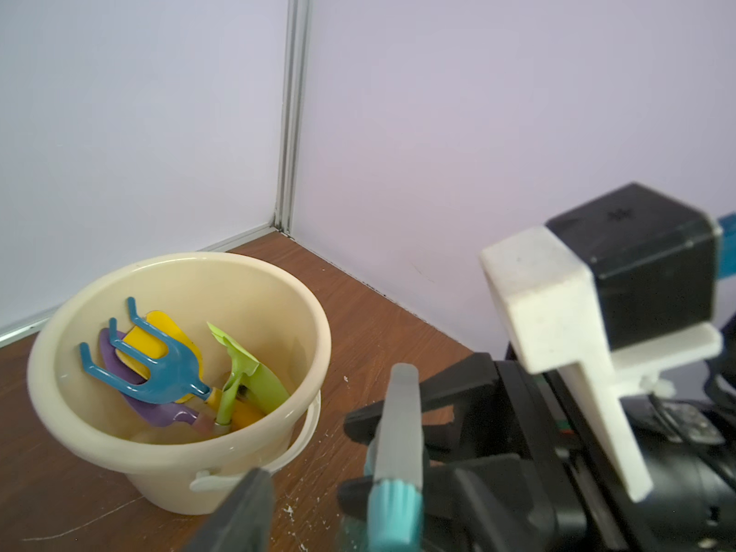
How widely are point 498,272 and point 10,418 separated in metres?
0.500

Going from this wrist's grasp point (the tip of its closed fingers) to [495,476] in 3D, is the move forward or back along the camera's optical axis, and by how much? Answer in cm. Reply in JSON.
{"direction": "forward", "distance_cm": 2.2}

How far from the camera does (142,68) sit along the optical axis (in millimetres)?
430

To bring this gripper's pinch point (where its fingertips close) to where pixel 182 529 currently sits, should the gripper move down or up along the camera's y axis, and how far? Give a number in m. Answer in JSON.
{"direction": "down", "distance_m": 0.177}

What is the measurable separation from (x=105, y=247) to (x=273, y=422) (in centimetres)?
46.6

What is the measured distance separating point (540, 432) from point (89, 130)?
0.571 m

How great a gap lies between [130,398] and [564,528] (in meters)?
0.314

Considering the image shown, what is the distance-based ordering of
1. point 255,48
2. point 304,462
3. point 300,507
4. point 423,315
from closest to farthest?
point 300,507 → point 304,462 → point 255,48 → point 423,315

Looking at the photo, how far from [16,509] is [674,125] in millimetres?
802

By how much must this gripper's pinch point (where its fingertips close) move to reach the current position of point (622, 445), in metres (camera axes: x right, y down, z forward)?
(0.087, -0.004, 0.011)

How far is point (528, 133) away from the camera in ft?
1.595

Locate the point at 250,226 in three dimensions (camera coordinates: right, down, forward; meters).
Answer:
(-0.288, -0.110, 0.751)

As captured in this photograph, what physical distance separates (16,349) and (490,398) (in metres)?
0.545

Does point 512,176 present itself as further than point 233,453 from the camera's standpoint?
Yes

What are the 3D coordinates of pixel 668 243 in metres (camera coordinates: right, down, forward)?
(0.067, -0.007, 0.073)

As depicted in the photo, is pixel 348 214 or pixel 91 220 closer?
pixel 91 220

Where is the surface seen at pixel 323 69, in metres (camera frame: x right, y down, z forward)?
(-0.092, -0.385, 0.646)

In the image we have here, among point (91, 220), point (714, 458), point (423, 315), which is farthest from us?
point (423, 315)

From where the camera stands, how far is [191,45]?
472mm

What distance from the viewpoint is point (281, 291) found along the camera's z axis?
33.0 cm

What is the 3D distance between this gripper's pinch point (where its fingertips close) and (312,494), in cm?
31.0

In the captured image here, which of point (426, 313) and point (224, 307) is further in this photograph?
point (426, 313)

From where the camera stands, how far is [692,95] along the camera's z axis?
388 millimetres

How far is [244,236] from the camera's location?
2.364 feet

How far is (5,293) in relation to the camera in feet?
1.283

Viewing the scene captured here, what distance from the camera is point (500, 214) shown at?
54.1cm

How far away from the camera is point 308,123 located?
70.8 centimetres
